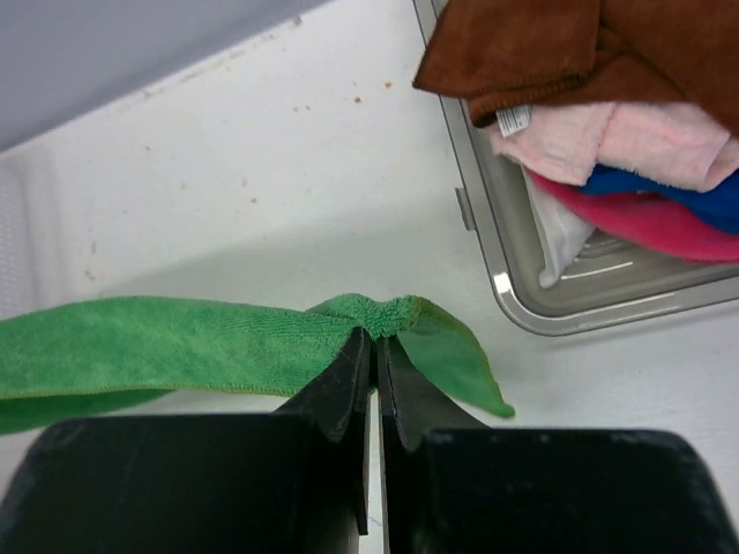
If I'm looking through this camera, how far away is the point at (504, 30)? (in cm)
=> 32.5 centimeters.
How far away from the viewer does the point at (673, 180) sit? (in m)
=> 0.276 meters.
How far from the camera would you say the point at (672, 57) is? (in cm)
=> 27.0 centimeters.
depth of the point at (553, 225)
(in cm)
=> 37.0 centimeters.
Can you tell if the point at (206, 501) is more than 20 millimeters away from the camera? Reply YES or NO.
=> YES.
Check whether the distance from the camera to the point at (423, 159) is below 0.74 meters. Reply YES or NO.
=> YES.
